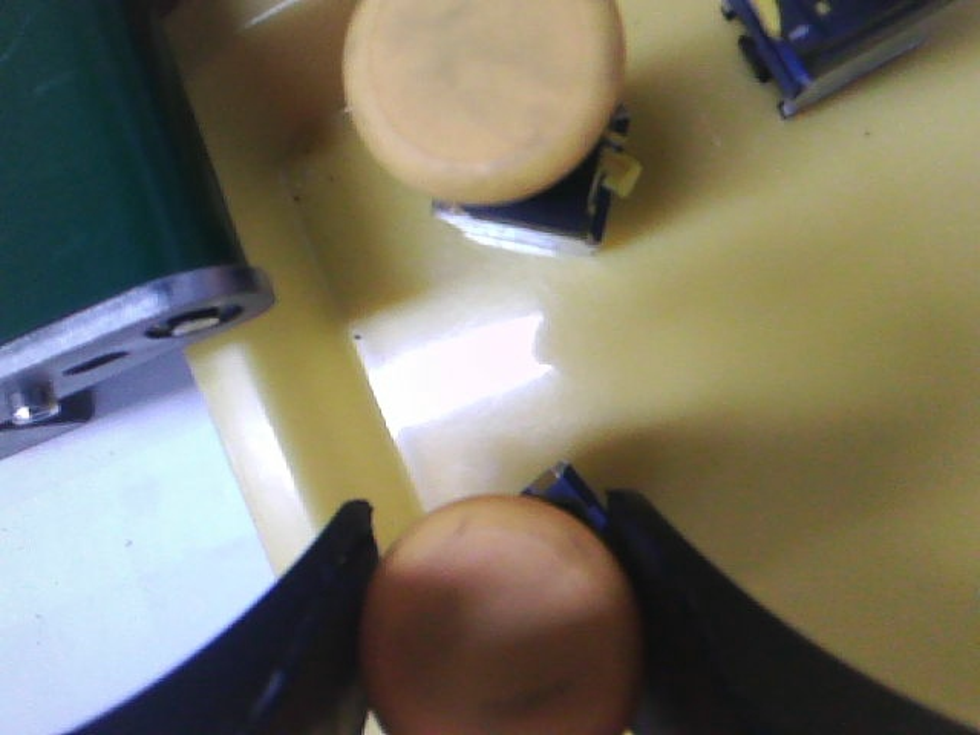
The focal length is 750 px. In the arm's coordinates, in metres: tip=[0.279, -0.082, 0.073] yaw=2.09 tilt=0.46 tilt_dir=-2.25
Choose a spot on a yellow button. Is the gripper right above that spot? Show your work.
Yellow button: pixel (481, 98)
Spot straight below the gripper: (504, 556)
Error right in the image: about 0.003 m
Error up in the image: about 0.063 m
Image right, in the arm's axes = (cos(yaw), sin(yaw)) = (cos(2.09), sin(2.09)) = (-0.496, 0.868)
Image up, in the arm's axes = (-sin(yaw), cos(yaw)) = (-0.868, -0.496)
Move = error right * image right + error up * image up = 0.003 * (-0.496, 0.868) + 0.063 * (-0.868, -0.496) = (-0.056, -0.029) m
Goal = tip + move = (0.279, -0.082) + (-0.056, -0.029) = (0.223, -0.111) m
Length of the move = sqrt((-0.056)^2 + (-0.029)^2) = 0.063 m
Lined up (within 0.02 m)? 0.063 >= 0.02, so no
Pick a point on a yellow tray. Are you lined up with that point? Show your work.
Yellow tray: pixel (760, 360)
Spot straight below the gripper: (504, 556)
Error right in the image: about 0.047 m
Error up in the image: about 0.032 m
Image right, in the arm's axes = (cos(yaw), sin(yaw)) = (cos(2.09), sin(2.09)) = (-0.496, 0.868)
Image up, in the arm's axes = (-sin(yaw), cos(yaw)) = (-0.868, -0.496)
Move = error right * image right + error up * image up = 0.047 * (-0.496, 0.868) + 0.032 * (-0.868, -0.496) = (-0.051, 0.025) m
Goal = tip + move = (0.279, -0.082) + (-0.051, 0.025) = (0.228, -0.057) m
Length of the move = sqrt((-0.051)^2 + 0.025^2) = 0.057 m
Lined up (within 0.02 m)? 0.057 >= 0.02, so no
